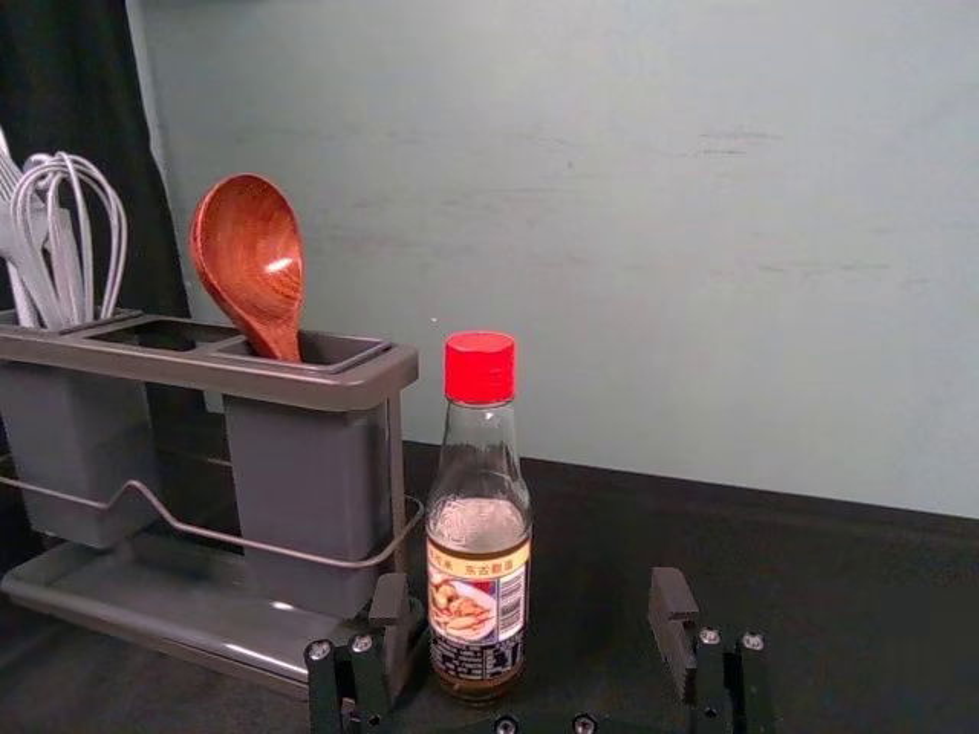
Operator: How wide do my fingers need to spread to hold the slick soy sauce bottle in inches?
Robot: Around 1.7in
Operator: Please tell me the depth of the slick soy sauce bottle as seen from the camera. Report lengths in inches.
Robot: Around 9.7in
